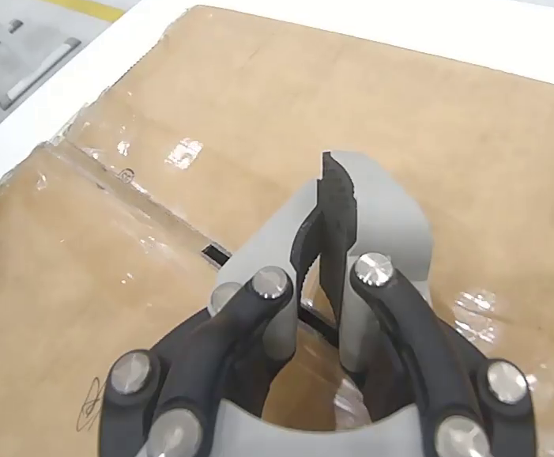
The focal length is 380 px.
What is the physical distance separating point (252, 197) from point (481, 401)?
0.106 meters

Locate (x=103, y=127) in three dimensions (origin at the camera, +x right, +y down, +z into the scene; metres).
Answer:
(-0.092, -0.052, 0.204)

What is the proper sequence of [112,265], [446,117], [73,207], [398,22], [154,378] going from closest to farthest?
[154,378], [446,117], [112,265], [73,207], [398,22]

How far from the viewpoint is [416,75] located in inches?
5.82

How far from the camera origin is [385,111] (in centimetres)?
14.7

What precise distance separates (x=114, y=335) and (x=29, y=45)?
8.325ft

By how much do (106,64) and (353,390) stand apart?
1.952 ft

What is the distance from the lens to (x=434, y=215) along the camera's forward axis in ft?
0.395

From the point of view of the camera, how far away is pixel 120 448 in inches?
2.64

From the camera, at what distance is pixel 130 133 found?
195 millimetres

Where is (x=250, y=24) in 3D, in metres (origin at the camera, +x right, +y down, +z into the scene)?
(-0.018, -0.113, 0.204)

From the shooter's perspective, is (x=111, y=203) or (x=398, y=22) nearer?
(x=111, y=203)

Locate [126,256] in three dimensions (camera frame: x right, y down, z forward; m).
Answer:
(-0.060, 0.011, 0.157)

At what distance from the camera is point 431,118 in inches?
5.39

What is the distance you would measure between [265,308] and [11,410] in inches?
4.67

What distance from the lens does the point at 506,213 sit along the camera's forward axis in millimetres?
112

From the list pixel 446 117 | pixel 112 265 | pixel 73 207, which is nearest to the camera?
pixel 446 117

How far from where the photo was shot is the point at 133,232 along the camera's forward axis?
6.38 inches

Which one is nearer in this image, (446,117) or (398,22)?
(446,117)

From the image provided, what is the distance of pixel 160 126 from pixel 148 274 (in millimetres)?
79

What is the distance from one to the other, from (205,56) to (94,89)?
404mm

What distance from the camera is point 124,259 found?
0.157 m
